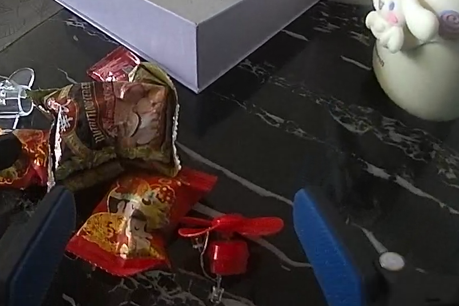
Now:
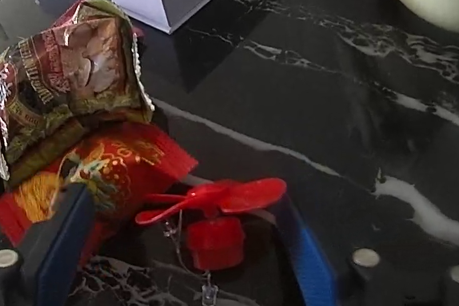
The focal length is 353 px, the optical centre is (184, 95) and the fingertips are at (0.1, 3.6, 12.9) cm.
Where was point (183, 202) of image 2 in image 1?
[213, 226]
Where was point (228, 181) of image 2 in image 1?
[238, 215]
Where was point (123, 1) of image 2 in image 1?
[162, 60]
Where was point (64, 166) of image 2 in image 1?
[111, 202]
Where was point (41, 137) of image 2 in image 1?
[87, 167]
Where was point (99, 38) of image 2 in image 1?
[148, 99]
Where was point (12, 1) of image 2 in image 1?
[48, 31]
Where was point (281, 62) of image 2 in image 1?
[283, 129]
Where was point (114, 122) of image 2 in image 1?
[146, 169]
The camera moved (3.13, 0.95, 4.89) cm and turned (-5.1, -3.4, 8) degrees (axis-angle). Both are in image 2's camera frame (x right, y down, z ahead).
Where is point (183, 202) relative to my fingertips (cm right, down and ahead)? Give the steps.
In image 1: (213, 226)
Lens distortion: small
With the camera's turn undone = (213, 226) rotated by (5.1, 3.4, -8) degrees = (249, 186)
Shift in x = 249 - 183 = 66 px
Pixels from centre = 249 - 184 = 65 px
Depth = (focal length * move right - pixels from centre * move ahead) / shift = (353 * 3.13 - 65 * 4.89) / 66 = (1104.89 - 317.85) / 66 = 787.04 / 66 = 11.9 cm
Right of the camera = (x - centre x) * depth / focal length = (183 - 184) * 11.9 / 353 = 0.0 cm
Down from the camera = (y - centre y) * depth / focal length = (202 - 95) * 11.9 / 353 = 3.6 cm
From the fingertips = (right, down, depth) - fingertips = (0.0, 3.6, 11.9) - (0.1, 3.6, 12.9) = (-0.1, 0.0, -1.0) cm
Would closing now pinch that exact spot? yes
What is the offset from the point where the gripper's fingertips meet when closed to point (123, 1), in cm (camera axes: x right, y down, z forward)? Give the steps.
In image 1: (162, 60)
Lens distortion: small
With the camera's turn undone = (162, 60) rotated by (5.1, 3.4, -8) degrees = (176, 30)
Shift in x = 176 - 123 = 53 px
Pixels from centre = 176 - 184 = -8 px
Depth = (focal length * move right - pixels from centre * move ahead) / shift = (353 * 3.13 - (-8) * 4.89) / 53 = (1104.89 - (-39.12)) / 53 = 1144.01 / 53 = 21.6 cm
Right of the camera ~ -3.8 cm
Down from the camera ~ -5.9 cm
From the fingertips = (right, down, depth) - fingertips = (-3.8, -5.9, 21.6) - (0.1, 3.6, 12.9) = (-3.9, -9.5, 8.7) cm
Would closing now pinch that exact spot? no
